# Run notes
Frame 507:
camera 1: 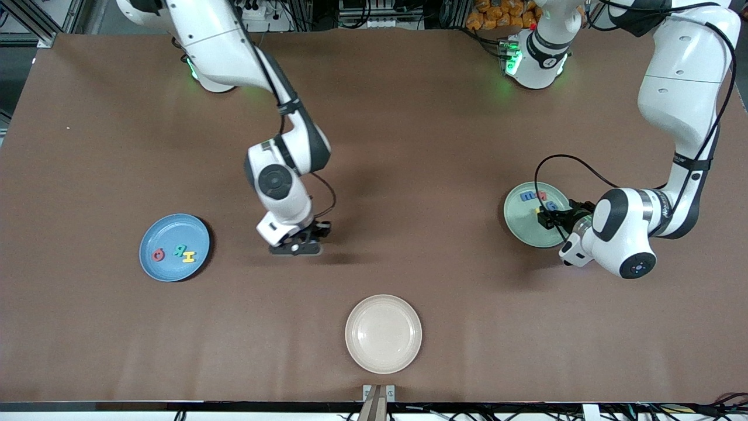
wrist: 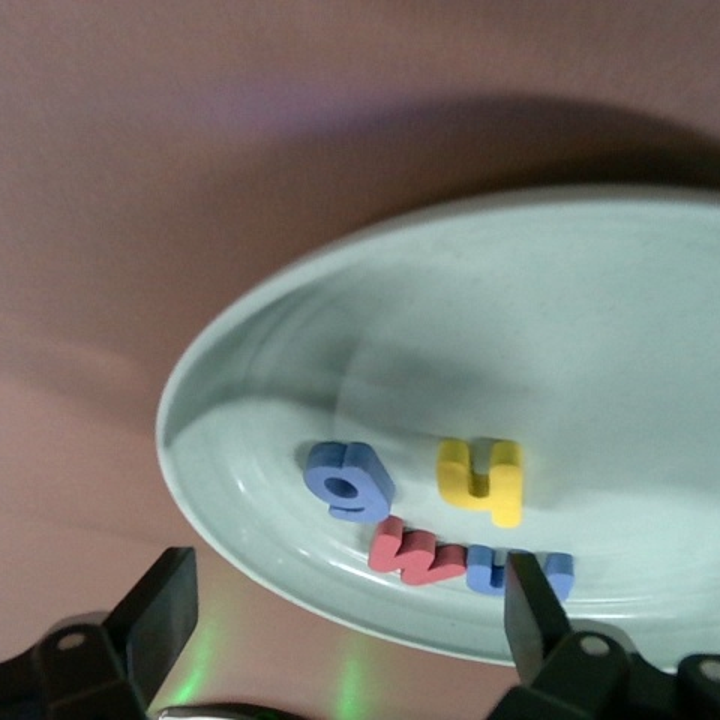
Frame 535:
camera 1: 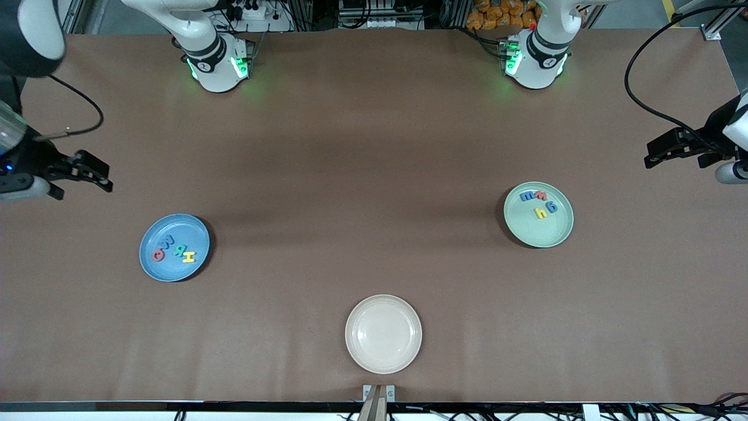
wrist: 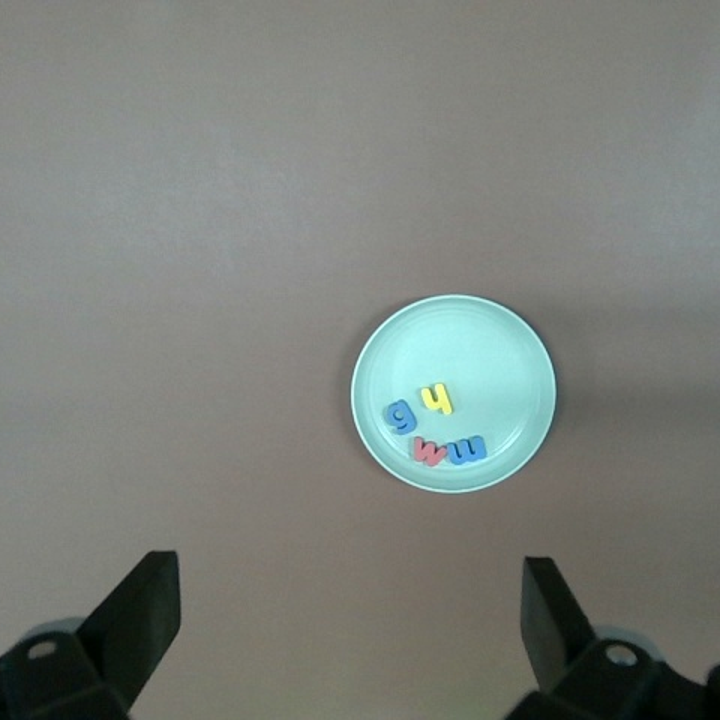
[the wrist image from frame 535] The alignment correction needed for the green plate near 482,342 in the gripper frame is ten centimetres right and five centimetres up.
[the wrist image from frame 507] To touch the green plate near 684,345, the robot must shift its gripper seven centimetres right, seven centimetres up and three centimetres back.
